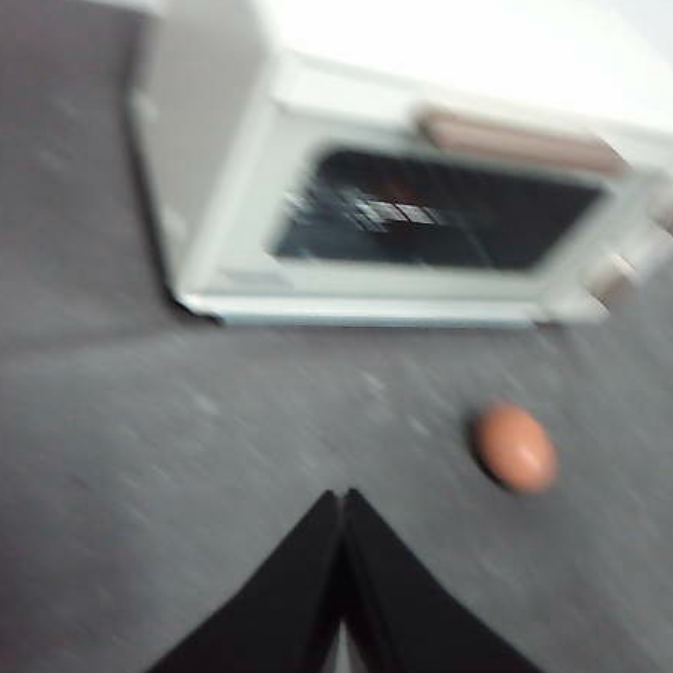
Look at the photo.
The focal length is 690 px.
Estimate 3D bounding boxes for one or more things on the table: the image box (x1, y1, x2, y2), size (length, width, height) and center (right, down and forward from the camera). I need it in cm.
orange egg-shaped object: [476, 404, 558, 494]; [6.2, 4.1, 2.7]; [11.8, 7.8, 46.6] cm

